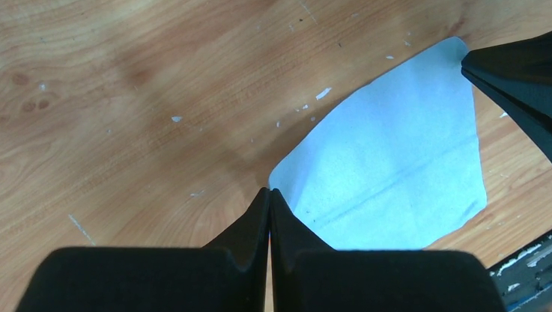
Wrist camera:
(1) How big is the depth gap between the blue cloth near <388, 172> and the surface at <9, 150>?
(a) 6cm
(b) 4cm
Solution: a
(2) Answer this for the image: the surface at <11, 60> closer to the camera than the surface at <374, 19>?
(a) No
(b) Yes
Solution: b
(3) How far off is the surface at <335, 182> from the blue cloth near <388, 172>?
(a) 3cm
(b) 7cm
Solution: a
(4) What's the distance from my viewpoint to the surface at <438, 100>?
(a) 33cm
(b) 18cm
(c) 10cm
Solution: b
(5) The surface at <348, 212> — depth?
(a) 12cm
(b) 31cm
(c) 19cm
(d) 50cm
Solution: c
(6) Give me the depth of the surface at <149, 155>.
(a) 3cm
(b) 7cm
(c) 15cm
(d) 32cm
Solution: c
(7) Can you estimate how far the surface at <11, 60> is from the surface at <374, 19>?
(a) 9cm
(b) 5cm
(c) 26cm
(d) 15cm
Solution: d
